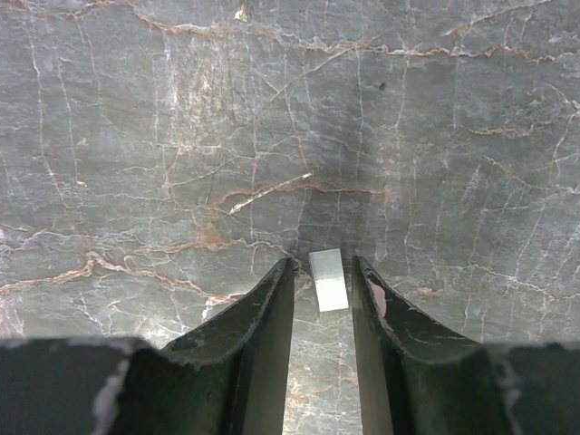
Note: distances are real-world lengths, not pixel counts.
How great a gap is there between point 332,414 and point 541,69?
0.528ft

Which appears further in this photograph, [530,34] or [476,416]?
[530,34]

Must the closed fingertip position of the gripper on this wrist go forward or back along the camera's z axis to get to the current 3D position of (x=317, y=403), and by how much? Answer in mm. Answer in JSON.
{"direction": "forward", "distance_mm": 23}

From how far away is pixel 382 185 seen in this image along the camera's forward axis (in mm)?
140

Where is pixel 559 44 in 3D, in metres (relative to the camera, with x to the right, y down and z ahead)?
(0.089, -0.057, 0.121)

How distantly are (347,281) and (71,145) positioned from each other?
11.1cm

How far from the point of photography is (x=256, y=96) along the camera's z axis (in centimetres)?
13.3

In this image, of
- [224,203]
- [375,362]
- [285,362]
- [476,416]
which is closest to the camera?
[476,416]

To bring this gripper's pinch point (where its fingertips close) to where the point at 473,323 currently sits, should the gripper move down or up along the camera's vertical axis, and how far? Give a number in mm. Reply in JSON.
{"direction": "down", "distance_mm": 25}

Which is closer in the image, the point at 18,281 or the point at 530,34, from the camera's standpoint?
the point at 530,34

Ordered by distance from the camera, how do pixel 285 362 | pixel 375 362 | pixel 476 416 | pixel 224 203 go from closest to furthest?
pixel 476 416, pixel 375 362, pixel 285 362, pixel 224 203

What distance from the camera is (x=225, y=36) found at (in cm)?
12.8

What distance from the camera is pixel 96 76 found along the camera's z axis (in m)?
0.14

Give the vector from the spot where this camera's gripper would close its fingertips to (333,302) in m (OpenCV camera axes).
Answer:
(0.005, 0.015, 0.006)

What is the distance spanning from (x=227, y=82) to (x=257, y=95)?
0.43 inches

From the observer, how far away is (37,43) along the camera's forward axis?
0.13 metres

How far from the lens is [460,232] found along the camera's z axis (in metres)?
0.14

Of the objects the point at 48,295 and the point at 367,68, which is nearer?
the point at 367,68

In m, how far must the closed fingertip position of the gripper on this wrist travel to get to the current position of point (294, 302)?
0.02

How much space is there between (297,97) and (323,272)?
0.07m

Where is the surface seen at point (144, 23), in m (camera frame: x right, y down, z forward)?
(-0.046, -0.062, 0.129)

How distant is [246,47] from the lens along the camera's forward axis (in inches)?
5.08

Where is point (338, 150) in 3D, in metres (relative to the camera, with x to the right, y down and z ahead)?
(0.017, -0.023, 0.137)

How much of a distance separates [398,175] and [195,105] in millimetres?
74

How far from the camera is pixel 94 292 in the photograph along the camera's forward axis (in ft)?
0.53

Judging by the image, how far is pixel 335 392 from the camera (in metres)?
0.17

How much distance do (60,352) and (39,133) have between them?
0.431 feet
